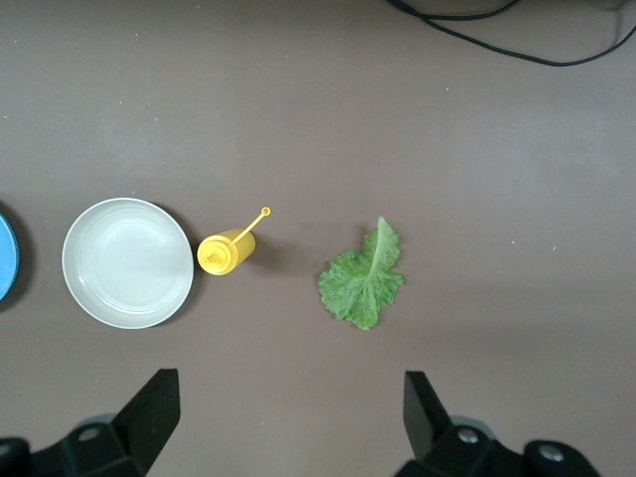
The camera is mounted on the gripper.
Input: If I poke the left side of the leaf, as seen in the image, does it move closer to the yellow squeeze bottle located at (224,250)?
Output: No.
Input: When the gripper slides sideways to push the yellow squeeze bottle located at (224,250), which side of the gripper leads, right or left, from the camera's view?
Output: Left.
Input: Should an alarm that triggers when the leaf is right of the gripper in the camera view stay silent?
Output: No.
